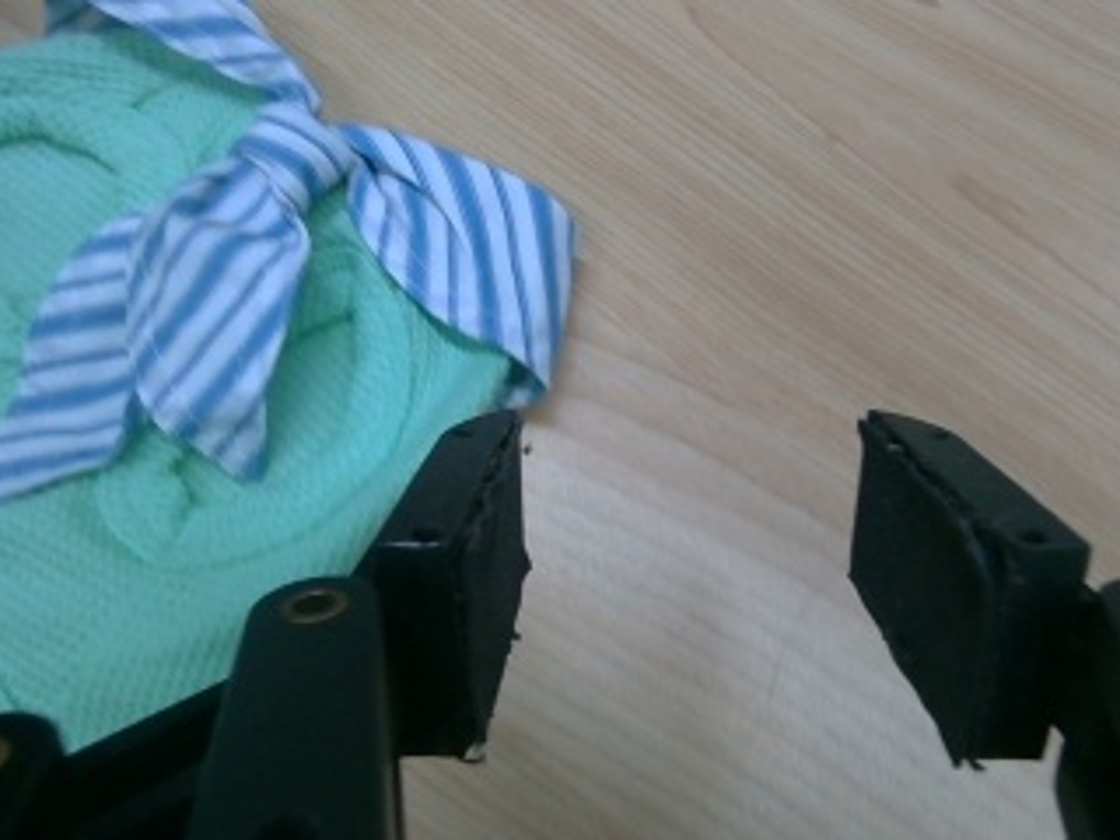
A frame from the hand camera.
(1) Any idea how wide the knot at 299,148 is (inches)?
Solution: 0.8 in.
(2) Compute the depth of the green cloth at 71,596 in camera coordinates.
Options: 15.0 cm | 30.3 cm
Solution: 15.0 cm
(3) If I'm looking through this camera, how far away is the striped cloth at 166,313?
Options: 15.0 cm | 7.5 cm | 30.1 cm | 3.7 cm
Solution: 15.0 cm
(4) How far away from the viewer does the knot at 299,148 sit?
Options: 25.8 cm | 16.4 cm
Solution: 16.4 cm
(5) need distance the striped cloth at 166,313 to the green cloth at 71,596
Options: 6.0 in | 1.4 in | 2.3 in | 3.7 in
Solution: 2.3 in
